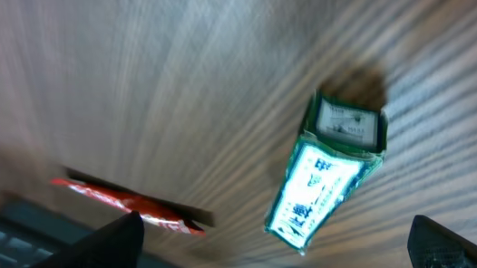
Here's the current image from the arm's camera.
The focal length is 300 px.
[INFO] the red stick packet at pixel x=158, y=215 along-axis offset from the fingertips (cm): 13
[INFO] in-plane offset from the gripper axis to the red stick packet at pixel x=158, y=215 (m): left: 0.11, then down: 0.12
